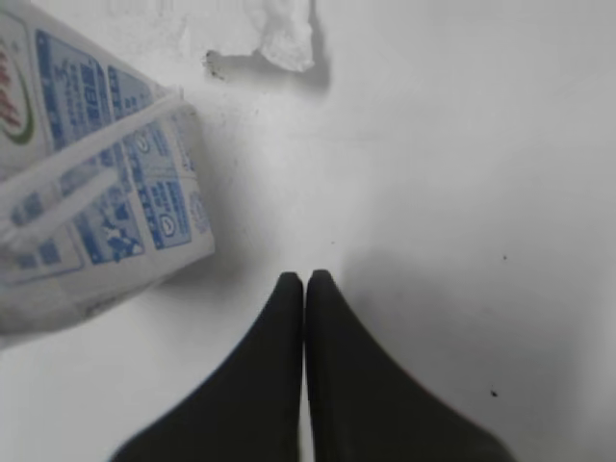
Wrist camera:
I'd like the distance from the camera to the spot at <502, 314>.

Approx. 0.161 m.

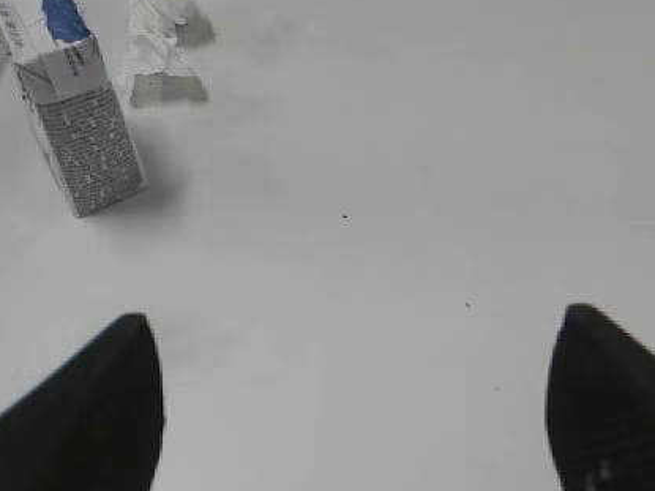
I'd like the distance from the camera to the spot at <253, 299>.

Approx. 0.377 m.

